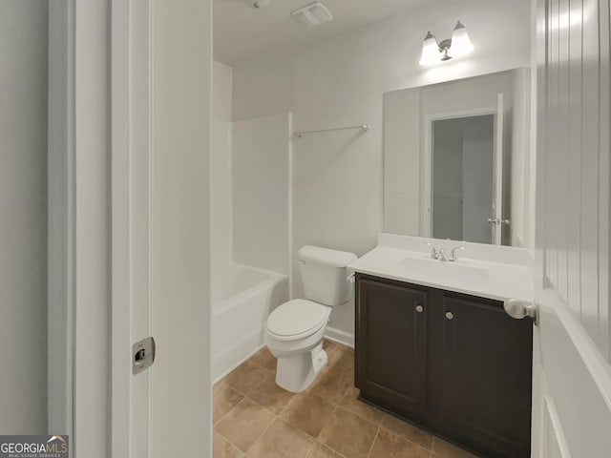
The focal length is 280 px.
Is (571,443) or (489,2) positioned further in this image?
(489,2)

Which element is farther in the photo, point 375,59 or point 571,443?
point 375,59

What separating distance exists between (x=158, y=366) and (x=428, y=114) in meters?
1.91

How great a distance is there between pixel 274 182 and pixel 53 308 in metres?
2.12

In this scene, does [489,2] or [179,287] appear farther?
[489,2]

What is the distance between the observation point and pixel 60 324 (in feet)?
1.39

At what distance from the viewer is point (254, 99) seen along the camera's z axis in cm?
257

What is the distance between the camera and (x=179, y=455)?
2.00 feet

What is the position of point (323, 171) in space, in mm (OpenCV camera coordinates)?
(141, -463, 2225)

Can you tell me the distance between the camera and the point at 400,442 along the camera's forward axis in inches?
54.9

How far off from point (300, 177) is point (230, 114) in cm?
107

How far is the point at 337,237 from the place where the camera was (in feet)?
7.23

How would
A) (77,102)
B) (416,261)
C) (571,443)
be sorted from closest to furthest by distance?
1. (77,102)
2. (571,443)
3. (416,261)

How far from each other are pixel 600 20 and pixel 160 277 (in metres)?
0.79

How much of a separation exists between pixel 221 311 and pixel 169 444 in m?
1.37

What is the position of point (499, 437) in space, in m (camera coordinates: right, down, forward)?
(0.86, 0.92, 1.23)

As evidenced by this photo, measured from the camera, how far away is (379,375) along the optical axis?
1.55 meters

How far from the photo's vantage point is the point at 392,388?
59.2 inches

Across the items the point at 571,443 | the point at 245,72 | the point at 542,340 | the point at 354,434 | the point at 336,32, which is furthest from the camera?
the point at 245,72

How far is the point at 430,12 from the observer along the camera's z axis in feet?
5.68

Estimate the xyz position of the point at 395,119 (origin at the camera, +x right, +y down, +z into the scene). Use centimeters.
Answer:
(61, -74, 188)

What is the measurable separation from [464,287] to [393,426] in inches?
33.7

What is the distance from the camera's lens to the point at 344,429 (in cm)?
146
